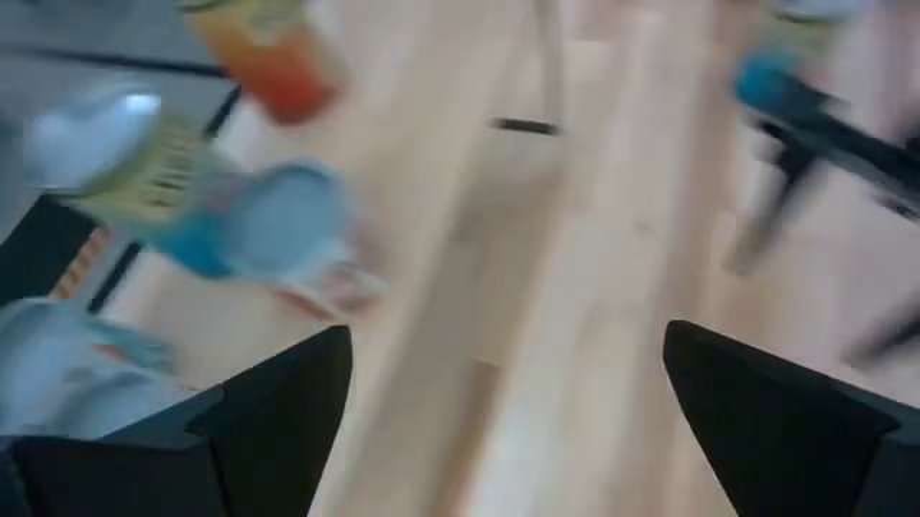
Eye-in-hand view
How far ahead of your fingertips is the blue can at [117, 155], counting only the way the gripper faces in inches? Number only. 4.0
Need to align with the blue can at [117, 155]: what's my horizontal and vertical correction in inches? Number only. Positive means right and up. -6.2, 1.2
